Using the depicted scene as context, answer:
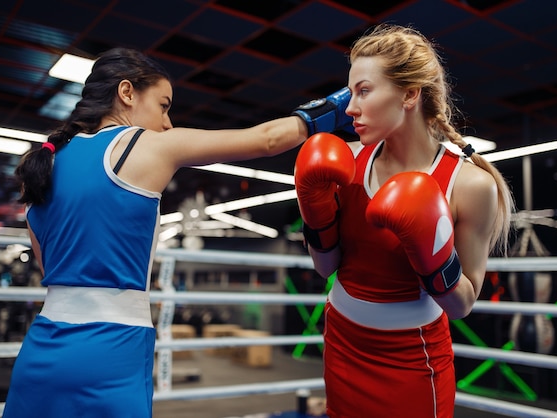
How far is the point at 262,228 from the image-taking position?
13067 millimetres

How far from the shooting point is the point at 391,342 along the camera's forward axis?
120cm

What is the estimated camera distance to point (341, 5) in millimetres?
4056

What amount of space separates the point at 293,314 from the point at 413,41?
29.3 feet

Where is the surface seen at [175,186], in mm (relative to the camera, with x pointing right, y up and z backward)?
(-2065, 451, -10166)

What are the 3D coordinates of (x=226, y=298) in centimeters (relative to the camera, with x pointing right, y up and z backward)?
(-26, -44, -250)

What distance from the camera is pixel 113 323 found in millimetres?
1053

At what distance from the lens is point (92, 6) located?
4.17 meters

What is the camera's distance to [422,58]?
1.23 m

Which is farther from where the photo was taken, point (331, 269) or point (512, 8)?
point (512, 8)

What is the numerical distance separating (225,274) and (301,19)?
11059 mm

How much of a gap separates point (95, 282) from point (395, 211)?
0.64m

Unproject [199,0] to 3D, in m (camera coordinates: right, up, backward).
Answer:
(-0.63, 1.65, -4.01)

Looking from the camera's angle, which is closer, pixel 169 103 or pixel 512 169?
pixel 169 103

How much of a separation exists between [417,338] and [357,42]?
74 centimetres

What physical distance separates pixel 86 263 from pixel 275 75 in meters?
4.64

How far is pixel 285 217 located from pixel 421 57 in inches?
426

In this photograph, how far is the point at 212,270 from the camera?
599 inches

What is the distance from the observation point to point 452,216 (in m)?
1.20

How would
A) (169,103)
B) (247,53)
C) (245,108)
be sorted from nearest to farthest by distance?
(169,103)
(247,53)
(245,108)

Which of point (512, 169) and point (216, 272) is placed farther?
point (216, 272)

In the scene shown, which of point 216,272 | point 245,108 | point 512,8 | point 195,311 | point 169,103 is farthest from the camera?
point 216,272

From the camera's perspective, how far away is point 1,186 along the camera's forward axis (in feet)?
33.2
